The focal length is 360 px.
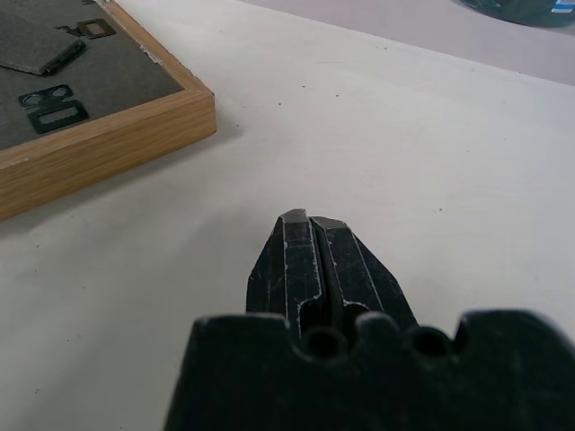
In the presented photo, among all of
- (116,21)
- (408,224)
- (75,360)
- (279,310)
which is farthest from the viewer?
(116,21)

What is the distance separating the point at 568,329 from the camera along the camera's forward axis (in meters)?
0.123

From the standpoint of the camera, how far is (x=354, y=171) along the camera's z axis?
16.6 centimetres

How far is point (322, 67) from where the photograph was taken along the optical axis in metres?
0.224

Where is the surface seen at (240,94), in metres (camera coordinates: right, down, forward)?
(-0.024, -0.068, 0.199)

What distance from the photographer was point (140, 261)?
129 mm

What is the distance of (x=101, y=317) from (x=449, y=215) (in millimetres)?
141

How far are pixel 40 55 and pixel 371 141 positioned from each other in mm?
172

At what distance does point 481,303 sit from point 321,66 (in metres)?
0.167

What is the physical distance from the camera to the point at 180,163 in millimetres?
162

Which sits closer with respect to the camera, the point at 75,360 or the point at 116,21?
the point at 75,360

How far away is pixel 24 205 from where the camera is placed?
137 mm

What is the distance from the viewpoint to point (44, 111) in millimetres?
154

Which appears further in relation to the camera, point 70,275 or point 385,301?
point 70,275

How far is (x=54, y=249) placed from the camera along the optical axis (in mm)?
130

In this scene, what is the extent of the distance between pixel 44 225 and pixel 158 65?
0.099 m

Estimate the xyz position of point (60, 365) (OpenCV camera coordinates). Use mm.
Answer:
(-66, 45, 105)

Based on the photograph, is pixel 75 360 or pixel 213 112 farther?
pixel 213 112

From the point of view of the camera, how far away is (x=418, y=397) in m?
0.048

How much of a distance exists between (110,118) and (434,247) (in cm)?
14.2

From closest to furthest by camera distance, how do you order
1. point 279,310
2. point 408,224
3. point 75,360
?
point 279,310, point 75,360, point 408,224

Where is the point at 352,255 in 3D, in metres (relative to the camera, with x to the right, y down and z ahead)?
(0.015, 0.009, 0.076)

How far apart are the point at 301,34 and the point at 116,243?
19.8 centimetres
